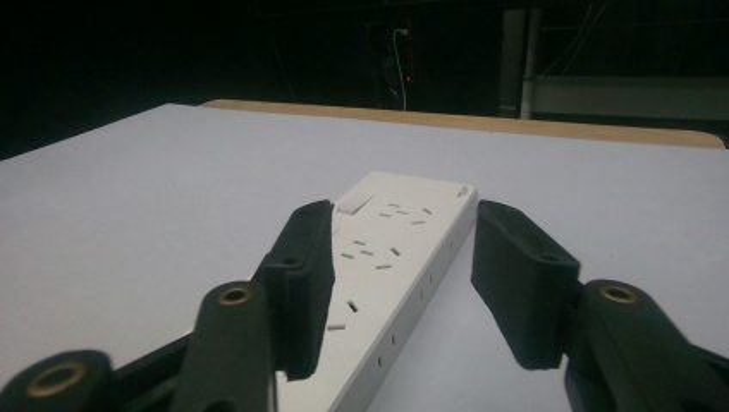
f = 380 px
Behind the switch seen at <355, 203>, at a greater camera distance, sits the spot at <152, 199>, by 9.8 cm.
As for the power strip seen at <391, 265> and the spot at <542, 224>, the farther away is the spot at <542, 224>.
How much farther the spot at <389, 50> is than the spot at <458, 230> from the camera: 173.8 cm.
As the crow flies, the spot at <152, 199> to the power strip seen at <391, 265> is 27.1 cm.
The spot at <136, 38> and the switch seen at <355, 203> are 109.4 cm apart.
